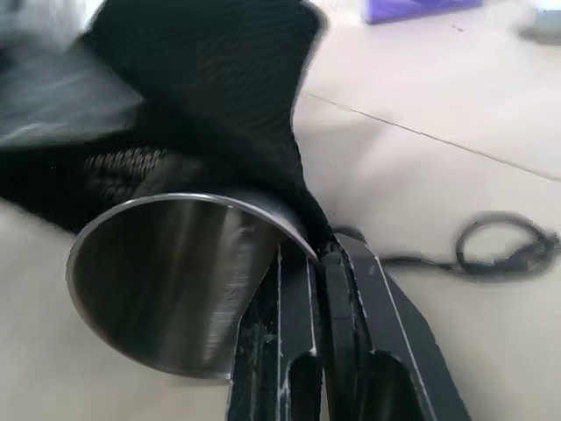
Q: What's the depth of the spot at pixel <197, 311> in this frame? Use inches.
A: ~4.5 in
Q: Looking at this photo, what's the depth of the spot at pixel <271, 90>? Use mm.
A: ~102 mm
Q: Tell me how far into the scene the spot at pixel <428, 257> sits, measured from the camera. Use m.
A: ~0.122 m
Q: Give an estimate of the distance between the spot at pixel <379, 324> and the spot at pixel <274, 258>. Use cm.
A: ~2.7 cm
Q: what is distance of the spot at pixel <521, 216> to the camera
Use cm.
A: ~12.8 cm
